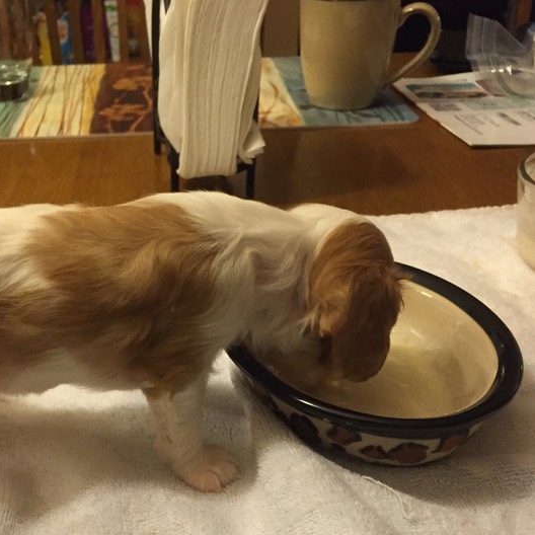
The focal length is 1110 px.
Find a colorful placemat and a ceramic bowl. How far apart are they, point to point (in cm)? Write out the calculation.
Colorful placemat: at (135, 101), depth: about 98.1 cm
Ceramic bowl: at (409, 384), depth: about 63.6 cm
Gap in the image plane: about 26.8 cm
Depth gap = 98.1 - 63.6 = 34.5 cm
Straight-line distance = sqrt(gap in the image plane^2 + depth gap^2) = sqrt(26.8^2 + 34.5^2) = 43.7 cm
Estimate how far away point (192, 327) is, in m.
0.556
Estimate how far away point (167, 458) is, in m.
0.594
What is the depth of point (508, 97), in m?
0.972
